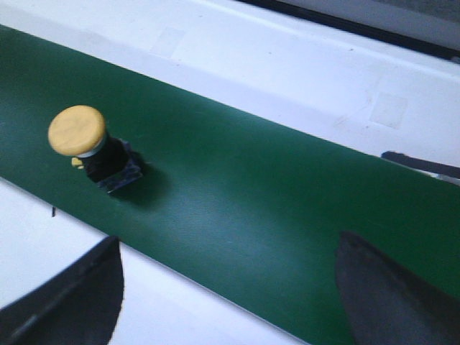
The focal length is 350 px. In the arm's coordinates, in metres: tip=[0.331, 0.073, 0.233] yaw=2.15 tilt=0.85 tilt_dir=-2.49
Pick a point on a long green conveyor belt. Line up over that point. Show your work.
Long green conveyor belt: pixel (243, 201)
Spot straight below the gripper: (256, 310)
Error right in the image ≈ -0.005 m
Error up in the image ≈ 0.078 m
Image right, in the arm's axes = (cos(yaw), sin(yaw)) = (cos(2.15), sin(2.15)) = (-0.547, 0.837)
Image up, in the arm's axes = (-sin(yaw), cos(yaw)) = (-0.837, -0.547)
Move = error right · image right + error up · image up = -0.005 · (-0.547, 0.837) + 0.078 · (-0.837, -0.547) = (-0.063, -0.047) m
New position = tip + move = (0.331, 0.073) + (-0.063, -0.047) = (0.268, 0.026) m
Length of the move = √((-0.063)² + (-0.047)²) = 0.079 m
Lined up before moving (within 0.02 m)? 0.079 ≥ 0.02, so no
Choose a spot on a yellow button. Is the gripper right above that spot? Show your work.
Yellow button: pixel (77, 129)
Spot straight below the gripper: (256, 310)
Error right in the image ≈ -0.110 m
Error up in the image ≈ 0.107 m
Image right, in the arm's axes = (cos(yaw), sin(yaw)) = (cos(2.15), sin(2.15)) = (-0.547, 0.837)
Image up, in the arm's axes = (-sin(yaw), cos(yaw)) = (-0.837, -0.547)
Move = error right · image right + error up · image up = -0.110 · (-0.547, 0.837) + 0.107 · (-0.837, -0.547) = (-0.029, -0.151) m
New position = tip + move = (0.331, 0.073) + (-0.029, -0.151) = (0.302, -0.078) m
Length of the move = √((-0.029)² + (-0.151)²) = 0.154 m
Lined up (within 0.02 m)? 0.154 ≥ 0.02, so no
